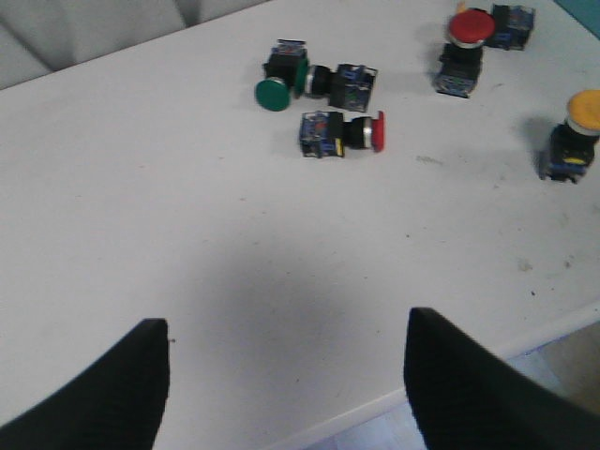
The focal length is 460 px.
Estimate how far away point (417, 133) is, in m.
0.432
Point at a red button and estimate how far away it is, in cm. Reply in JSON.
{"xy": [473, 25], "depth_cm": 41.2}
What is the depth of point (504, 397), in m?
0.073
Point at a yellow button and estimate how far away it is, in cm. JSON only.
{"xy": [584, 103], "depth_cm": 35.8}
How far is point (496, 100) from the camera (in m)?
0.439
